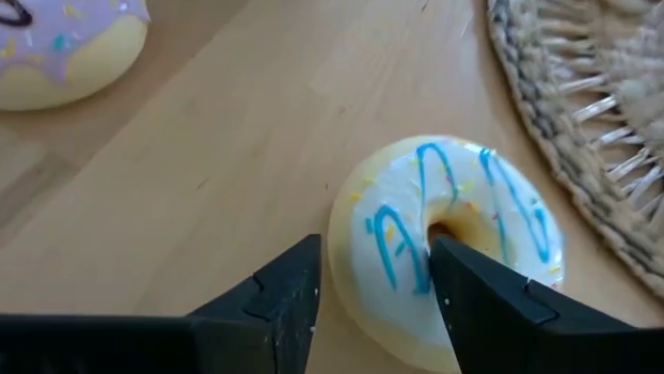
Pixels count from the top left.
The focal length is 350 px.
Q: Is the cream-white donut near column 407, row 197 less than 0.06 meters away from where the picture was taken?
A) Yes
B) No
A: B
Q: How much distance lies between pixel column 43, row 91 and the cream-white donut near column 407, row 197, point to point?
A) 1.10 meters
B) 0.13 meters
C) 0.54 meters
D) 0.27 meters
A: B
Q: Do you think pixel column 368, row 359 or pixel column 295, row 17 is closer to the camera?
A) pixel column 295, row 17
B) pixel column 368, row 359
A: B
